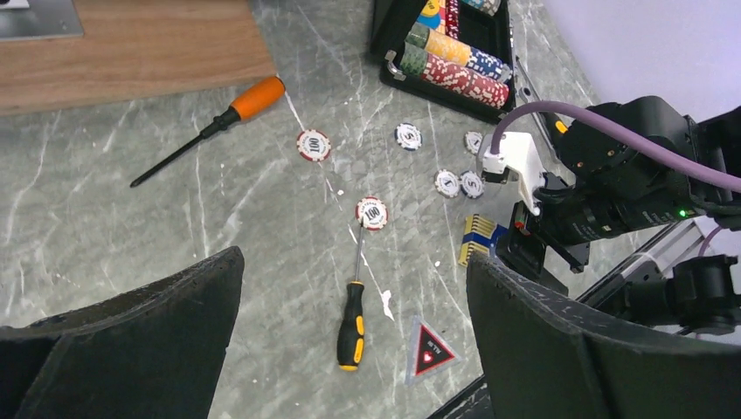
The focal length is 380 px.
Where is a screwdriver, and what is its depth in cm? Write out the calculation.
Pixel: (266, 92)
Endpoints: (132, 181), (282, 82)
Apparent span = √((282 - 132)² + (181 - 82)²) = 180 px
Actual span ≈ 18.1 cm
Depth = focal length · actual span / apparent span = 380 · 18.1 / 180 = 38.2 cm
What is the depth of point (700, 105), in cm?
64.4
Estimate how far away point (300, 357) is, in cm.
35.6
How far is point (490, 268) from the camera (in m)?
0.12
